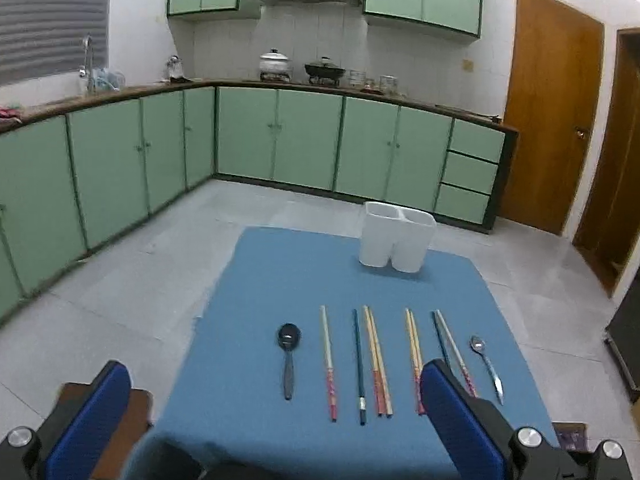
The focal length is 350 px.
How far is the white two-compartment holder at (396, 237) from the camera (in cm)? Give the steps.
Physical size ≈ 13.9 cm
Endpoints: (392, 268), (401, 206)
Apparent size = √((401 - 392)² + (268 - 206)²) = 63 px
Distance = focal length × physical size / apparent size = 350 × 13.9 / 63 = 77.2 cm
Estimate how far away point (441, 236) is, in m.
2.110
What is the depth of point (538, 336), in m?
1.303
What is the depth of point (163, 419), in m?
0.408
